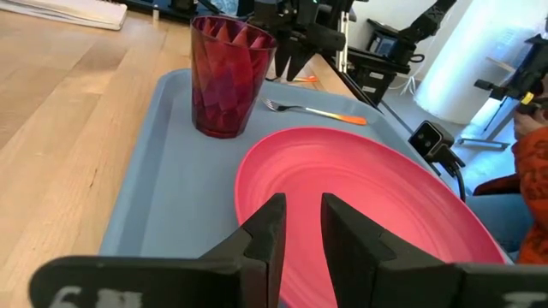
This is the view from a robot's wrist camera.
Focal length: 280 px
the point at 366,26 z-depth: 339.5 cm
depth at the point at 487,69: 283.6 cm
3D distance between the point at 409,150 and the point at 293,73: 24.8 cm
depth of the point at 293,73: 51.8 cm
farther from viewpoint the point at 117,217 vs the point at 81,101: The point at 81,101
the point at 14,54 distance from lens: 35.1 cm
